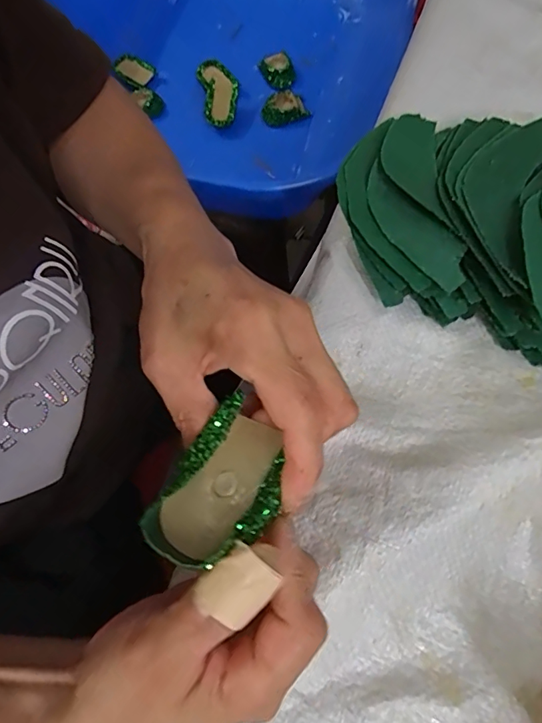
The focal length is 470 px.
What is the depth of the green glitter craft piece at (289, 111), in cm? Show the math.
Endpoints: (261, 116), (303, 102)
Physical size ≈ 6.2 cm
Size in pixels = √((303 − 261)² + (116 − 102)²) = 44 px
Distance from the camera = focal length × physical size / size in pixels = 470 × 6.2 / 44 = 66.2 cm
